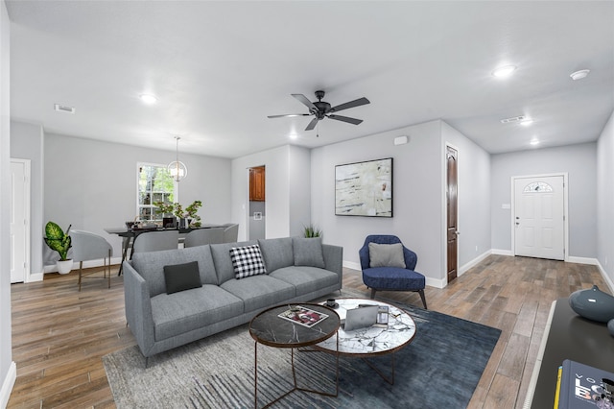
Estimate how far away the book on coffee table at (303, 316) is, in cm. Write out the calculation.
Endpoints: (278, 315), (328, 317)
True size ≈ 39.7 cm
Size in pixels = sqrt((328 - 278)^2 + (317 - 315)^2) = 50 px
Focal length ≈ 270 px
Distance from the camera = focal length * true size / size in pixels = 270 * 39.7 / 50 = 214.4 cm
